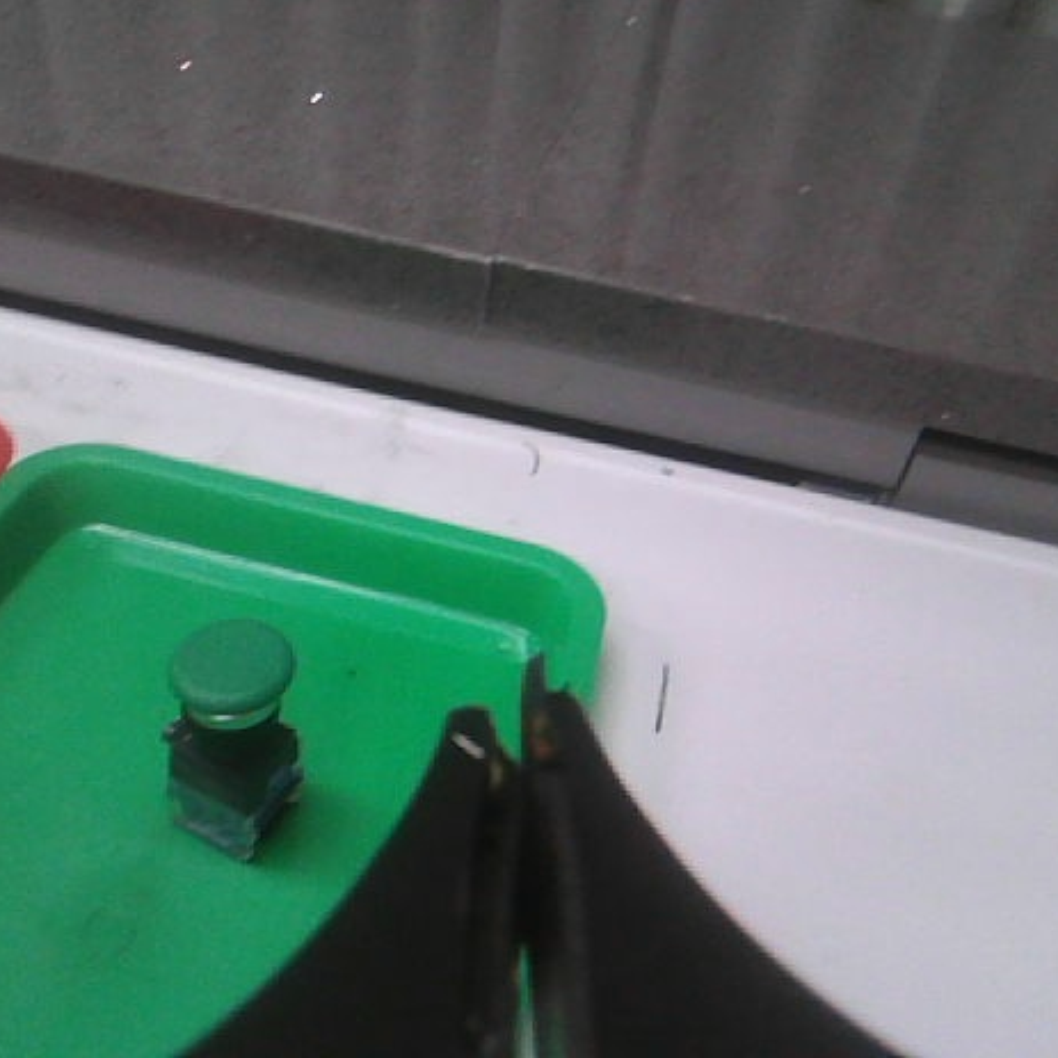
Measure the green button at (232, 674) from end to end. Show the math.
Physical size ≈ 3.6 cm
Opposite edges: (170, 674), (291, 674)
Size in pixels = 291 - 170 = 121 px
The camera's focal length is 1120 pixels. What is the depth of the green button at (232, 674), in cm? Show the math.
Depth = focal length * physical size / size in pixels = 1120 * 3.6 / 121 = 33.3 cm
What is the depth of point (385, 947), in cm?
7.2
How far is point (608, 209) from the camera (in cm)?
60.7
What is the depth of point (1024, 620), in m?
0.53
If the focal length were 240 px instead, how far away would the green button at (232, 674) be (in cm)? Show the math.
Depth = focal length * physical size / size in pixels = 240 * 3.6 / 121 = 7.1 cm
